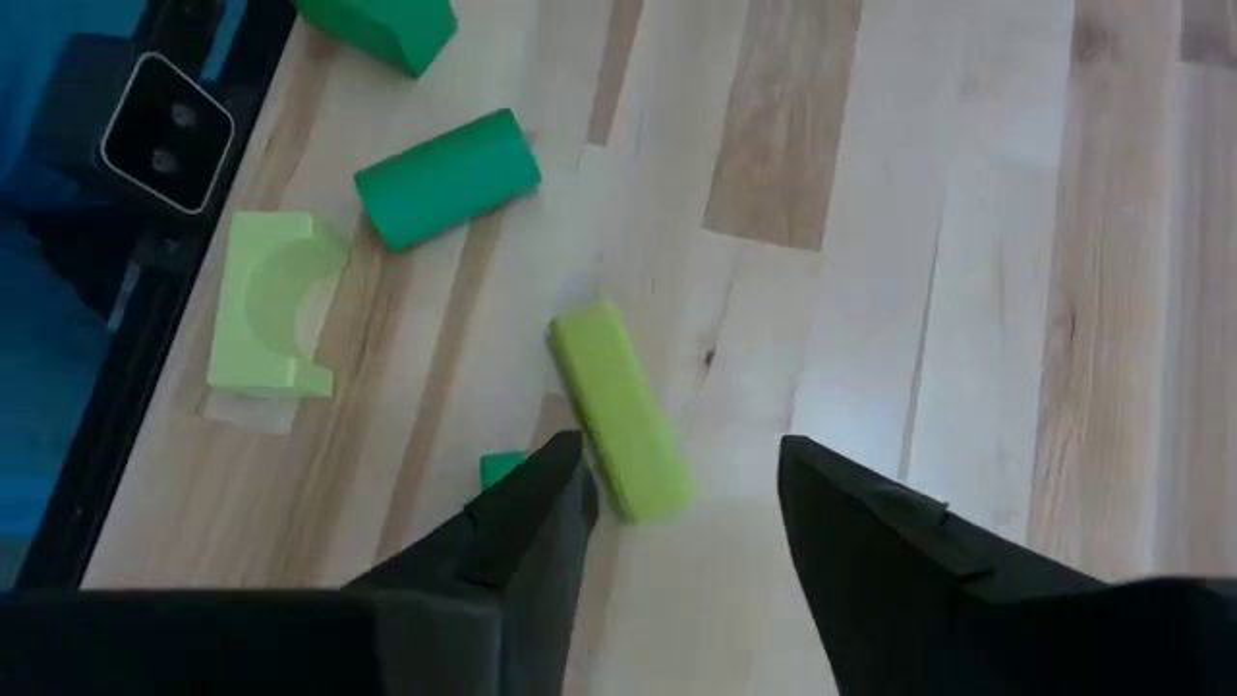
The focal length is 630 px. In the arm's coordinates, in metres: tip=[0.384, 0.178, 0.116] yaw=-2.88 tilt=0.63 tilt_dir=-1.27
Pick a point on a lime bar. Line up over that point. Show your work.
Lime bar: pixel (619, 410)
Going straight down, the gripper lands at: (669, 492)
Error right in the picture ≈ -0.017 m
Error up in the picture ≈ 0.026 m
Picture right, in the arm's axes = (cos(yaw), sin(yaw)) = (cos(-2.88), sin(-2.88)) = (-0.966, -0.259)
Picture up, in the arm's axes = (-sin(yaw), cos(yaw)) = (0.259, -0.966)
Move = error right · picture right + error up · picture up = -0.017 · (-0.966, -0.259) + 0.026 · (0.259, -0.966) = (0.023, -0.021) m
New position = tip + move = (0.384, 0.178) + (0.023, -0.021) = (0.407, 0.157) m
Distance to move = √(0.023² + (-0.021)²) = 0.031 m
Lined up before moving (within 0.02 m)? 0.031 ≥ 0.02, so no
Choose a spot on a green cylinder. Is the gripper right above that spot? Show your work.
Green cylinder: pixel (447, 178)
Going straight down, the gripper lands at: (669, 492)
Error right in the picture ≈ -0.076 m
Error up in the picture ≈ 0.105 m
Picture right, in the arm's axes = (cos(yaw), sin(yaw)) = (cos(-2.88), sin(-2.88)) = (-0.966, -0.259)
Picture up, in the arm's axes = (-sin(yaw), cos(yaw)) = (0.259, -0.966)
Move = error right · picture right + error up · picture up = -0.076 · (-0.966, -0.259) + 0.105 · (0.259, -0.966) = (0.101, -0.082) m
New position = tip + move = (0.384, 0.178) + (0.101, -0.082) = (0.485, 0.096) m
Distance to move = √(0.101² + (-0.082)²) = 0.130 m
Lined up (within 0.02 m)? 0.130 ≥ 0.02, so no
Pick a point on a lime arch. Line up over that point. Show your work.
Lime arch: pixel (277, 304)
Going straight down, the gripper lands at: (669, 492)
Error right in the picture ≈ -0.137 m
Error up in the picture ≈ 0.064 m
Picture right, in the arm's axes = (cos(yaw), sin(yaw)) = (cos(-2.88), sin(-2.88)) = (-0.966, -0.259)
Picture up, in the arm's axes = (-sin(yaw), cos(yaw)) = (0.259, -0.966)
Move = error right · picture right + error up · picture up = -0.137 · (-0.966, -0.259) + 0.064 · (0.259, -0.966) = (0.149, -0.026) m
New position = tip + move = (0.384, 0.178) + (0.149, -0.026) = (0.533, 0.152) m
Distance to move = √(0.149² + (-0.026)²) = 0.151 m
Lined up before moving (within 0.02 m)? 0.151 ≥ 0.02, so no
